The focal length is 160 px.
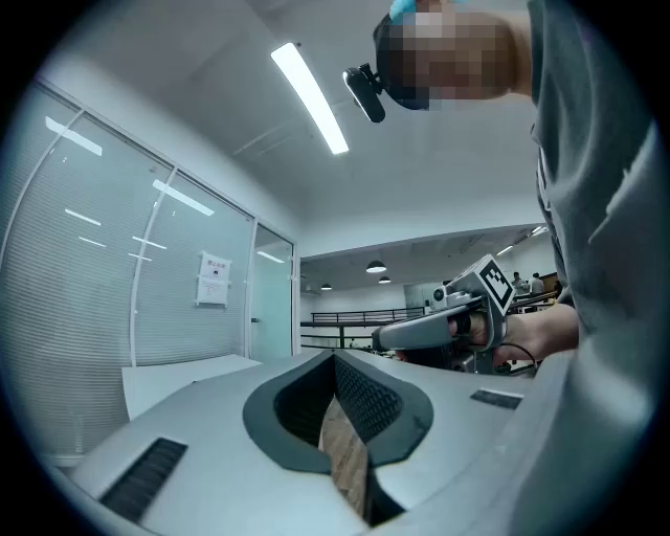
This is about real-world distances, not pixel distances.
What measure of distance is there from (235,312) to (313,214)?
224.4 centimetres

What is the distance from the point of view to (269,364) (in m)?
0.079

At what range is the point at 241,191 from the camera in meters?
1.671

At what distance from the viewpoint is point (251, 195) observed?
72.51 inches

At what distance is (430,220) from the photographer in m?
2.152

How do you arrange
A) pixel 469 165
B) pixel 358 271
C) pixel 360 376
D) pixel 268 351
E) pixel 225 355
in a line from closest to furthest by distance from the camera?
pixel 360 376 → pixel 225 355 → pixel 268 351 → pixel 469 165 → pixel 358 271

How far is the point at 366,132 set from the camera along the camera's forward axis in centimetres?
195.2

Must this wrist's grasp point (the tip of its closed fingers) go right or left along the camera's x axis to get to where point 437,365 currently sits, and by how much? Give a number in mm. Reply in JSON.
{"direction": "right", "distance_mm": 104}

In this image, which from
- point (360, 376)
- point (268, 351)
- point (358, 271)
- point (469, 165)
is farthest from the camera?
point (358, 271)

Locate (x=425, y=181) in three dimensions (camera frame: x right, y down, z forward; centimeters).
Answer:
(154.2, -150.3, 231.1)

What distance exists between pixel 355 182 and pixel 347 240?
1.211 metres

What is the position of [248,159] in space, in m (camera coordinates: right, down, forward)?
(-1.214, -1.515, 1.770)

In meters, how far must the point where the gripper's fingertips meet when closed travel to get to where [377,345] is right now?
0.049

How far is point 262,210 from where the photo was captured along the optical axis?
201.0 cm

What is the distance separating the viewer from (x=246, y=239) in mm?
1742

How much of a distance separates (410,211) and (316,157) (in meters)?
1.808

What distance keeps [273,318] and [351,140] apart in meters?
2.957

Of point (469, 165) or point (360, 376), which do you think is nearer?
point (360, 376)

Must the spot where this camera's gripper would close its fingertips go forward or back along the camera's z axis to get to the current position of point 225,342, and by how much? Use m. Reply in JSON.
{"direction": "forward", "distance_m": 1.181}

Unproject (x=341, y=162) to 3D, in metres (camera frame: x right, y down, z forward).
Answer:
(0.098, -1.846, 2.449)

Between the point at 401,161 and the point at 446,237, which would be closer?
the point at 446,237

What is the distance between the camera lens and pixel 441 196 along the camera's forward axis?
216.6 cm

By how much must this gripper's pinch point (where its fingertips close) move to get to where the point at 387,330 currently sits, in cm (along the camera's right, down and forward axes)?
(4.1, 0.6, 3.1)

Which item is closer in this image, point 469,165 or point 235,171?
point 235,171

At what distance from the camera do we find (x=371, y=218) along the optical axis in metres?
2.516

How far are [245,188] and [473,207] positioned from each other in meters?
3.331

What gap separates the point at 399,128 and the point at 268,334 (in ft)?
11.737
